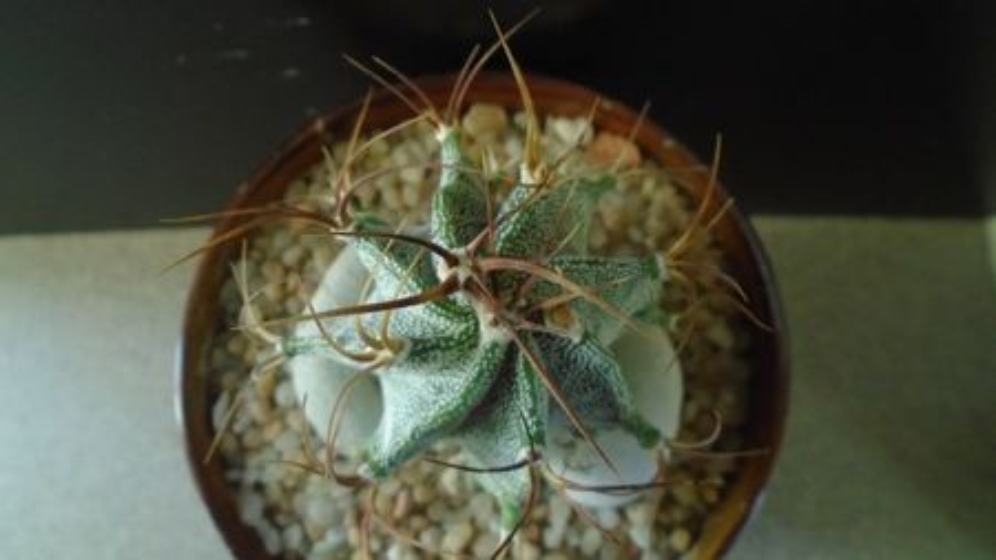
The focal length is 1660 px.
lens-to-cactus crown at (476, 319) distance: 26 cm.
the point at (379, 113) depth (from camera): 33 cm.
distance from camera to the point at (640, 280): 27 cm.
